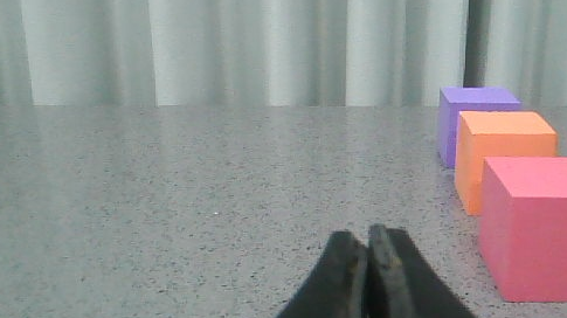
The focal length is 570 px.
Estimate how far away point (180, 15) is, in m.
0.689
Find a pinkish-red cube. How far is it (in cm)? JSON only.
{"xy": [553, 222], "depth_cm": 29.2}
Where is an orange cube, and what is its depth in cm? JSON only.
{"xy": [488, 133], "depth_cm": 39.2}
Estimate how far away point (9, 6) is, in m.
0.676
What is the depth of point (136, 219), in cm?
39.6
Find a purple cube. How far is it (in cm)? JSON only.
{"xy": [456, 99], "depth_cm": 49.5}
